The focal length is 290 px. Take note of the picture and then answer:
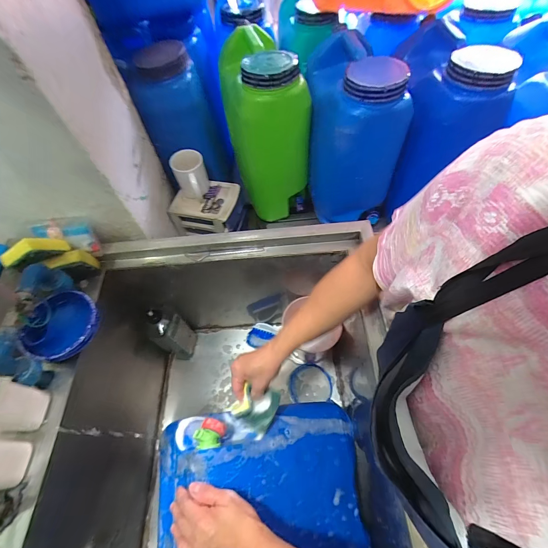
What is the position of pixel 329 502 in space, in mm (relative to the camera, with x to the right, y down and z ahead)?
(100, 415, 526)

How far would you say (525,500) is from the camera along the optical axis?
0.167m

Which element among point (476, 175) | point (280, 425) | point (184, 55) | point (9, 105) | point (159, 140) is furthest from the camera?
point (159, 140)

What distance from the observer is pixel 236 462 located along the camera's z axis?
0.449 m

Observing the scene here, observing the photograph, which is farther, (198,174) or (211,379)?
(211,379)

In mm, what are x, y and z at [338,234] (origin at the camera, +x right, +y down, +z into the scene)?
(132, -81, 592)

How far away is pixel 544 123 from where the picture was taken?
204 millimetres

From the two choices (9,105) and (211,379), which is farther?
(211,379)

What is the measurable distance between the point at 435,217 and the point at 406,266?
0.065 meters

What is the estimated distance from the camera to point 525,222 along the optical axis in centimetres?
19.4

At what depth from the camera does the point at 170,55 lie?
0.709 metres

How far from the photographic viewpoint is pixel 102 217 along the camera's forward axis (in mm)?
576

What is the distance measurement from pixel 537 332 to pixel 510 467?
0.287 feet

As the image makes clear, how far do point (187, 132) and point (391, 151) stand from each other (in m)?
0.527

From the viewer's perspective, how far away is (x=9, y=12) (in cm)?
33.9

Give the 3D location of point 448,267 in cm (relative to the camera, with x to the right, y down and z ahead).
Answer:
(15.0, -0.5, 24.8)

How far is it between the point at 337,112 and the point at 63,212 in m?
0.576

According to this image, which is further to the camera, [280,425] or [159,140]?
[159,140]

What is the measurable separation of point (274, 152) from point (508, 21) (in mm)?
672

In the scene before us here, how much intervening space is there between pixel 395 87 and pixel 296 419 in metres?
0.666

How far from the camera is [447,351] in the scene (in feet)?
0.802

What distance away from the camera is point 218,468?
428 mm

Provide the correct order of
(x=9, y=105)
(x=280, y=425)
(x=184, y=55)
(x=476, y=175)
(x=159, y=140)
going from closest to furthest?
(x=476, y=175) → (x=9, y=105) → (x=280, y=425) → (x=184, y=55) → (x=159, y=140)
